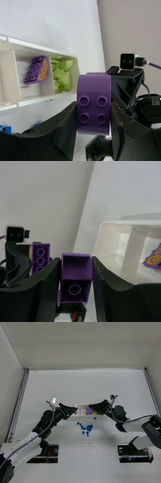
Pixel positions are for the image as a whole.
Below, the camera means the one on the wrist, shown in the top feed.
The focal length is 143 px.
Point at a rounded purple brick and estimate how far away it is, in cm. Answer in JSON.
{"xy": [94, 100], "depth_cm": 13.4}
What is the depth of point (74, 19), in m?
0.526
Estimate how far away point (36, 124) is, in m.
0.303
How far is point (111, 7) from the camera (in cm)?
81.5
